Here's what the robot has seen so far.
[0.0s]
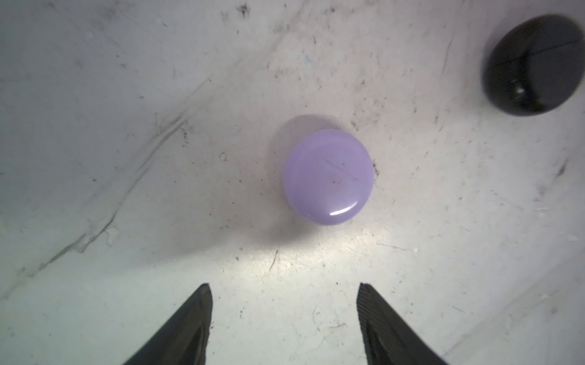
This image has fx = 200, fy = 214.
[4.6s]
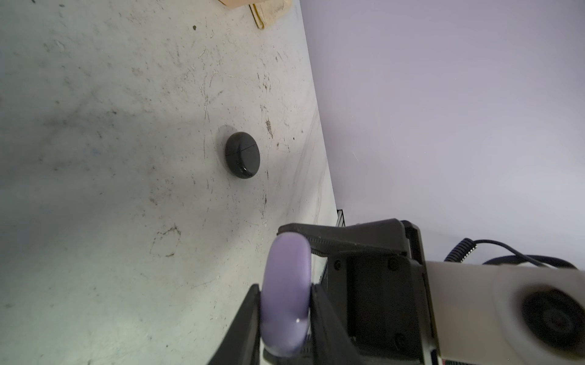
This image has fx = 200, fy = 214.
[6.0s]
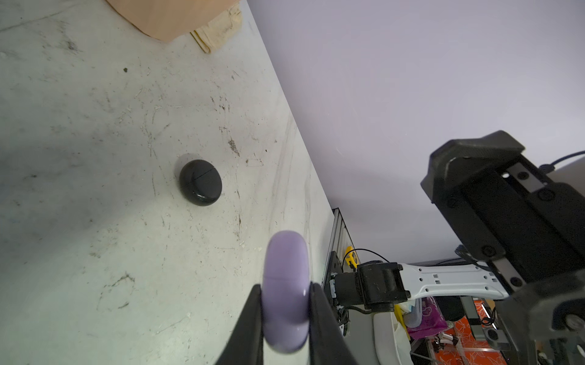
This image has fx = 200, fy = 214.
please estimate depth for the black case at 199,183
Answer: 8.6 in from the camera.
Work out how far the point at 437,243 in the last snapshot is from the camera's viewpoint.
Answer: It's roughly 27.2 in from the lens.
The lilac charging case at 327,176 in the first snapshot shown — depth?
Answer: Maybe 4.2 in.
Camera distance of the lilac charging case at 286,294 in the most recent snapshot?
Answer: Estimated at 3.1 in.
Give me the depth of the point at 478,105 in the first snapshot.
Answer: 5.1 in.
